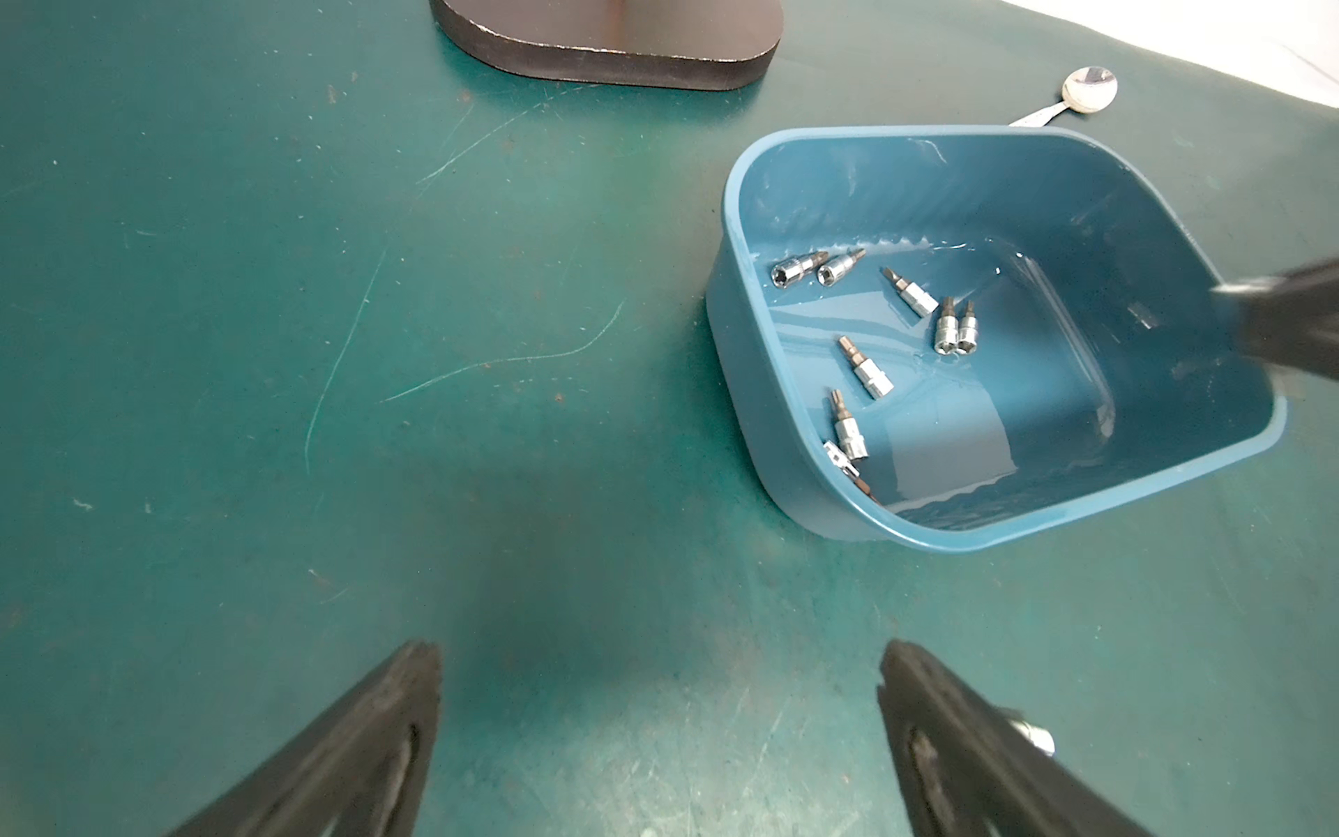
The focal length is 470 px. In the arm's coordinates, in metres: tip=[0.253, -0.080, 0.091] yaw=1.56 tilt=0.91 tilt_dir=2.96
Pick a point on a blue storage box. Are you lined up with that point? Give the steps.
Blue storage box: pixel (1104, 399)
Where the gripper would land if it went straight down: (615, 655)
Gap right in the image ≈ 0.262 m
Gap up in the image ≈ 0.114 m
Image right, in the arm's axes = (cos(yaw), sin(yaw)) = (cos(1.56), sin(1.56)) = (0.011, 1.000)
Image up, in the arm's axes = (-sin(yaw), cos(yaw)) = (-1.000, 0.011)
Move = gap right * image right + gap up * image up = 0.262 * (0.011, 1.000) + 0.114 * (-1.000, 0.011) = (-0.111, 0.263) m
New position = tip + move = (0.253, -0.080) + (-0.111, 0.263) = (0.142, 0.183) m
Distance to move = sqrt((-0.111)^2 + 0.263^2) = 0.285 m
Lined up (within 0.02 m)? 0.285 >= 0.02, so no
